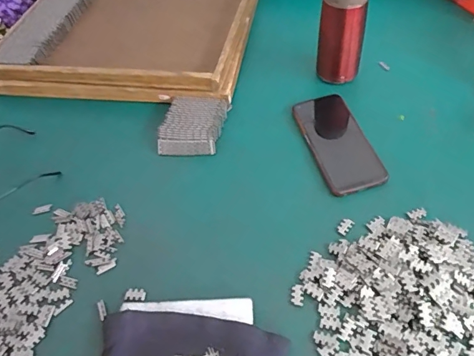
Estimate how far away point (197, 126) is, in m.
0.59
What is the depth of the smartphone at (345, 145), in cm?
58.1
